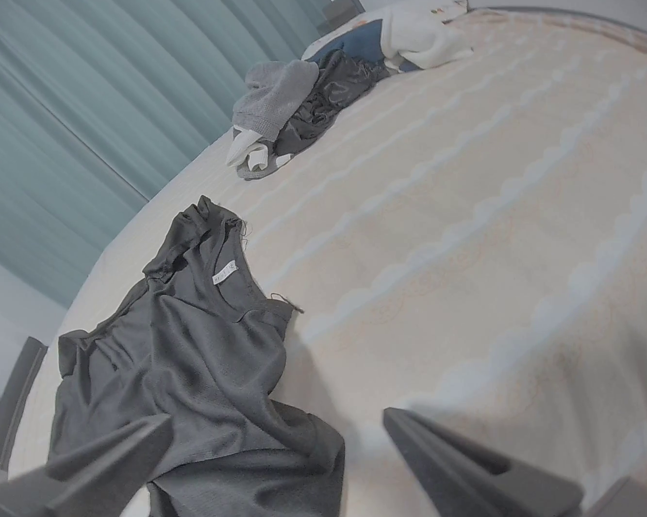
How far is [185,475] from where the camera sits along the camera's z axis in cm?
9.6

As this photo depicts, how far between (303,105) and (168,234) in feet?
0.946

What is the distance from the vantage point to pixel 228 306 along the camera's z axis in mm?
207

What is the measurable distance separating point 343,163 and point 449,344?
23.1 centimetres

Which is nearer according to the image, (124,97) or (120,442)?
(120,442)

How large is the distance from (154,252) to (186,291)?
0.859ft

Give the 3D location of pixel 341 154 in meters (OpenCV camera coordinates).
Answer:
(0.025, -0.126, 0.303)

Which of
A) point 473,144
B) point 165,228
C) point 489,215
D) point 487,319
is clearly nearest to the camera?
point 487,319

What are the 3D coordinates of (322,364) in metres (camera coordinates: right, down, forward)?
(0.001, 0.060, 0.137)

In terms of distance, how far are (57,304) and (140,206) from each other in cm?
159.6

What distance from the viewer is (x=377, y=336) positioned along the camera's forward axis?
13.3 cm

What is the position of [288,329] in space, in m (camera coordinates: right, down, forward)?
(-0.024, 0.049, 0.166)

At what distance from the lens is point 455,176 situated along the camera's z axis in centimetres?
18.5

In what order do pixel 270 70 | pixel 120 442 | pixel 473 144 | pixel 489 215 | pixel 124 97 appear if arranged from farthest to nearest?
pixel 124 97 → pixel 270 70 → pixel 473 144 → pixel 489 215 → pixel 120 442

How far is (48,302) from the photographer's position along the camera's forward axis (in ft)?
4.973

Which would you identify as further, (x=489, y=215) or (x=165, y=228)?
(x=165, y=228)

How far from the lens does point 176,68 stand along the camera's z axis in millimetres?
1090

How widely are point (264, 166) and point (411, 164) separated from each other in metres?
0.226

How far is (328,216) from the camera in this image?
0.232 m

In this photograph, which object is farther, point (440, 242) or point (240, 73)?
point (240, 73)

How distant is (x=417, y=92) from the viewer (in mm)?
325

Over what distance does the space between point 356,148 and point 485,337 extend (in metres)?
0.255

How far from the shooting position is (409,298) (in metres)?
0.140
